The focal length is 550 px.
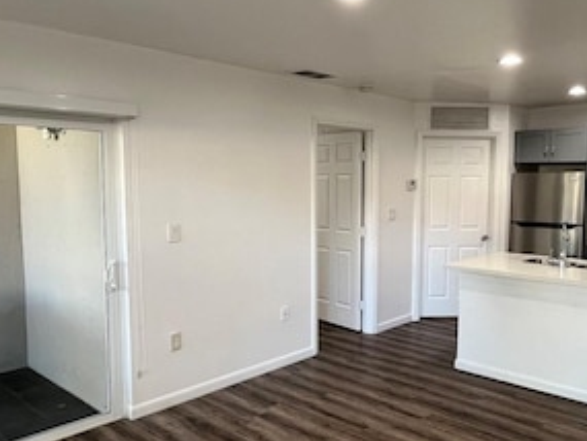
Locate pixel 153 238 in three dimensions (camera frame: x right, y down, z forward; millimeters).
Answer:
(-922, 123, 3733)

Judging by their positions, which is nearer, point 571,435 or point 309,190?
point 571,435

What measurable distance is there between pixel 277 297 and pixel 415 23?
8.05ft

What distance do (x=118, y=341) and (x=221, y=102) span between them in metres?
1.80

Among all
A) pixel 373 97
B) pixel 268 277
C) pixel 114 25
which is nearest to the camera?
pixel 114 25

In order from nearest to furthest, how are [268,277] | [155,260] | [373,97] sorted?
[155,260]
[268,277]
[373,97]

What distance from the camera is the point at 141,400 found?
12.1 ft

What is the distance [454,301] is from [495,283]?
1919mm

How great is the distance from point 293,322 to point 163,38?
8.22 feet

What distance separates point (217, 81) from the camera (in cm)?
399

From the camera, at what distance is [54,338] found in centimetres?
388

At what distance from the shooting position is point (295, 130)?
4558mm

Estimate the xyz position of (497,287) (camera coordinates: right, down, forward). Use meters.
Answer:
(1.61, 0.53, 4.17)

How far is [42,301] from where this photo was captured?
386 centimetres

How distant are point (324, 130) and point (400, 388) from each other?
278cm

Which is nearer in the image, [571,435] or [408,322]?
[571,435]

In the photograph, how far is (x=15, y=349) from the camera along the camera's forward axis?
383cm

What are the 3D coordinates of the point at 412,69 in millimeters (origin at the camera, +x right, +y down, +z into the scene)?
(918, -1141, 4124)

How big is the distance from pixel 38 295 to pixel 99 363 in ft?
2.13

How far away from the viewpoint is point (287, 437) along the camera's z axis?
3337mm

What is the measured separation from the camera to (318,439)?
330cm

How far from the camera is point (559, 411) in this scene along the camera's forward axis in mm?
3616

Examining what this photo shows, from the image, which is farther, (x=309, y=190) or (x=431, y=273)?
(x=431, y=273)
